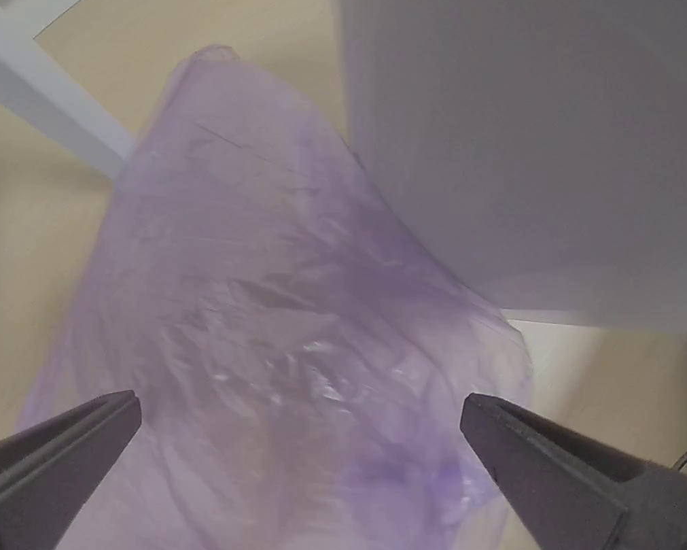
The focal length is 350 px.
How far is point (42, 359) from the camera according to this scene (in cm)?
22.4

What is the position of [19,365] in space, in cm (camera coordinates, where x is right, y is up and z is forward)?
(-26.8, -8.7, 22.2)

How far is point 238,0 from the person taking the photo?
274 millimetres

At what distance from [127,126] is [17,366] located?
0.234 metres

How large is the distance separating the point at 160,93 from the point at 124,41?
0.323 feet

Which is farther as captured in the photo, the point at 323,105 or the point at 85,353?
the point at 323,105

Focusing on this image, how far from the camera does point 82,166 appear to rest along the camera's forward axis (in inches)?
9.62

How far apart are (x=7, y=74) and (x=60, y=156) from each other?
191 mm

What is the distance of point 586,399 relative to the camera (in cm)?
23.1

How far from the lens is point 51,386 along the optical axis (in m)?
0.220

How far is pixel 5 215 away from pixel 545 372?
0.476 metres

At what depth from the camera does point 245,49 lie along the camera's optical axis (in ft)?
0.871

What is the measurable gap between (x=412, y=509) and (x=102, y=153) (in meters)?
0.304

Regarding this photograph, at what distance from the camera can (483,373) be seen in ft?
0.752

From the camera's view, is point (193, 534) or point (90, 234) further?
point (90, 234)

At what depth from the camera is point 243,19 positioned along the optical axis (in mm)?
271

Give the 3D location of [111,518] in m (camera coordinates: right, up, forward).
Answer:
(-0.168, -0.194, 0.208)

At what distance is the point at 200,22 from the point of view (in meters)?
0.271

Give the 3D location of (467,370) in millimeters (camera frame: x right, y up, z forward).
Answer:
(80, -63, 225)

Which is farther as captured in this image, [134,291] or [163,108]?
[163,108]

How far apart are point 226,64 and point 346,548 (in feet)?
1.240
